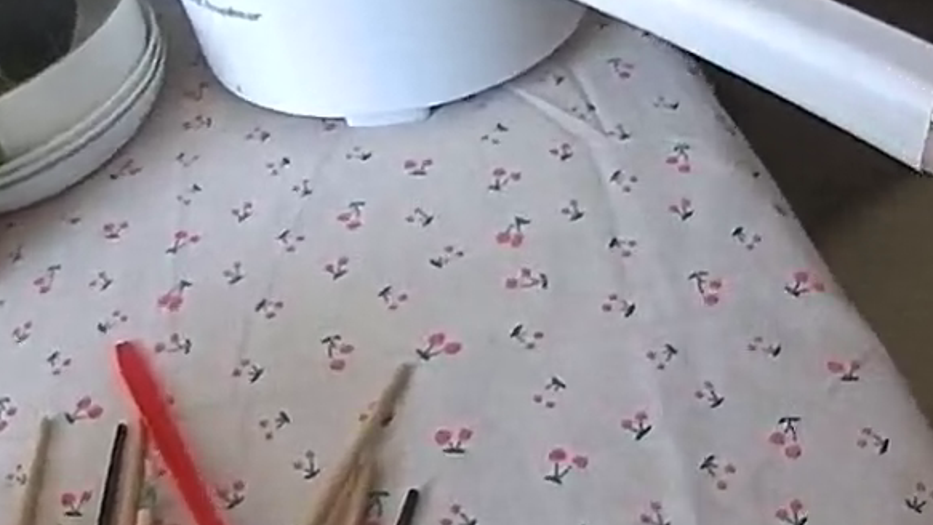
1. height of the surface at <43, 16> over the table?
8.6 cm
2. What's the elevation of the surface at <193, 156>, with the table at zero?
0.0 cm
